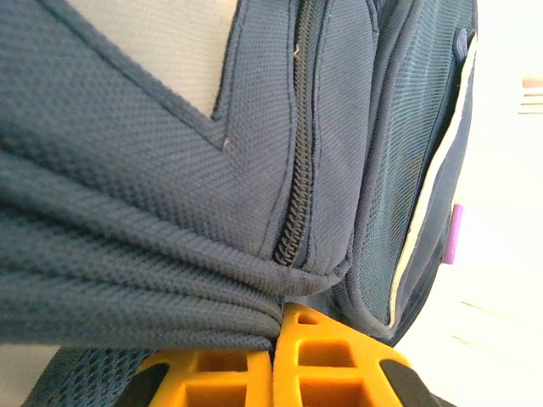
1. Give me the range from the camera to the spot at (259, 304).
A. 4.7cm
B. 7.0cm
B. 7.0cm
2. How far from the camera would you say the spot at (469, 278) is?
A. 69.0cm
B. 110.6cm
A. 69.0cm
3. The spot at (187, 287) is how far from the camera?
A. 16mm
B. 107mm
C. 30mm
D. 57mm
D. 57mm
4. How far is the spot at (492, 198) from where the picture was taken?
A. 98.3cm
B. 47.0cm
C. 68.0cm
C. 68.0cm
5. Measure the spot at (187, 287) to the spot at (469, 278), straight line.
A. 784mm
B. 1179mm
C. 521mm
A. 784mm
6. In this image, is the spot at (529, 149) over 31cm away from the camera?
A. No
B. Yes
B. Yes
